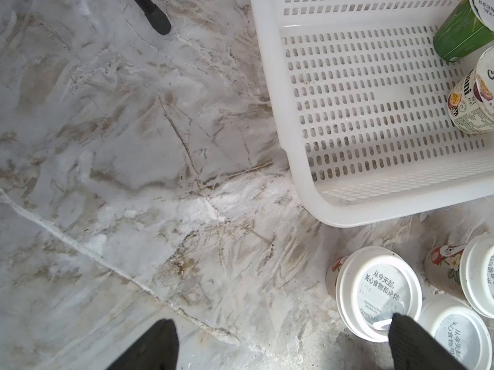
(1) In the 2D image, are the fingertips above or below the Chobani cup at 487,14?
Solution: below
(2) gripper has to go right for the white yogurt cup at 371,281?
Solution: yes
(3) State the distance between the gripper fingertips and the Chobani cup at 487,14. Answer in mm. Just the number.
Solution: 352
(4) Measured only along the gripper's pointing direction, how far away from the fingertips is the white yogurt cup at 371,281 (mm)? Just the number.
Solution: 94
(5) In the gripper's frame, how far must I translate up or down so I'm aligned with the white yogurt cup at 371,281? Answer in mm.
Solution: down: 77
